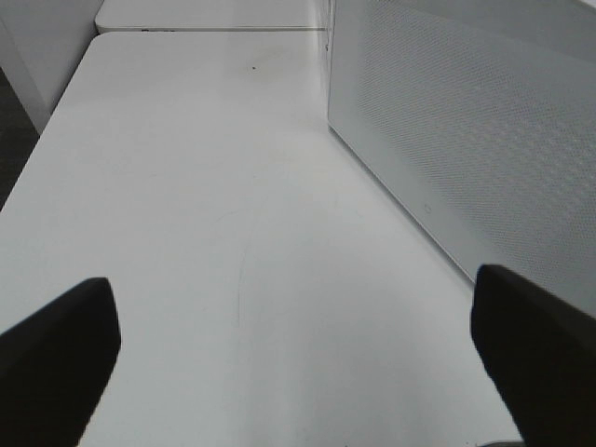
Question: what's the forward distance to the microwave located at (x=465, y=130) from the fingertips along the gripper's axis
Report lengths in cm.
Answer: 23.3

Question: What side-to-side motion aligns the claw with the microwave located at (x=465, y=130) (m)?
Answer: right by 0.127

